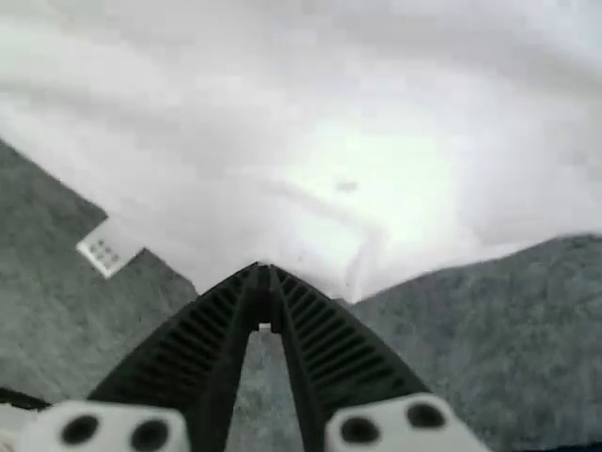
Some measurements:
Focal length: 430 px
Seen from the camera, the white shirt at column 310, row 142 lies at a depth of 0.139 metres.
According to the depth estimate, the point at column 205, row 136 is 0.142 metres from the camera.
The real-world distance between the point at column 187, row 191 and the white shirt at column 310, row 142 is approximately 0.048 metres.
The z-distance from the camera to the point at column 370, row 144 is 0.137 metres.
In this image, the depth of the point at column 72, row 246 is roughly 0.177 metres.
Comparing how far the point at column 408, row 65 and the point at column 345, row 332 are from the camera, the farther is the point at column 408, row 65.
